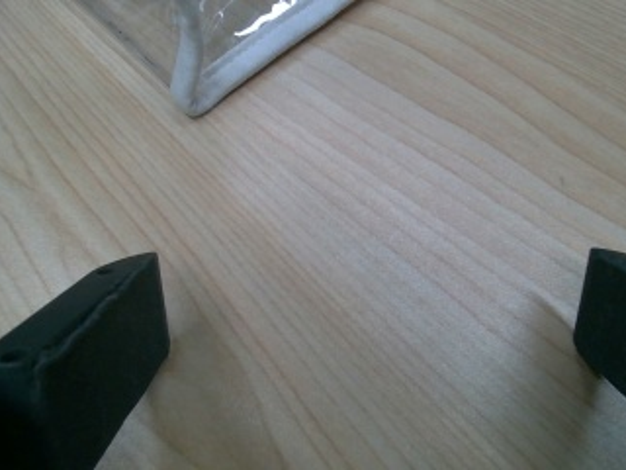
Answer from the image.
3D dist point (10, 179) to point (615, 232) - 16.5 centimeters
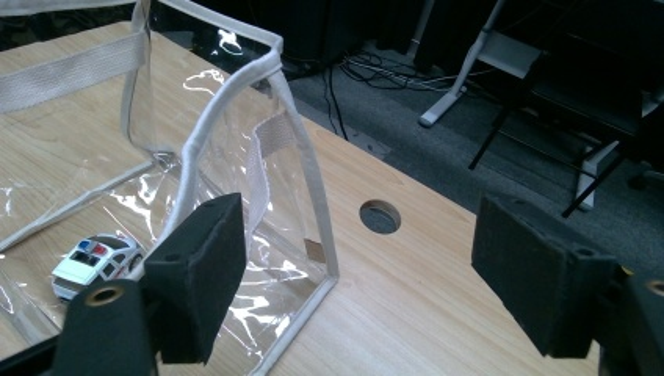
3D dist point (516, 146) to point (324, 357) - 165.5 centimeters
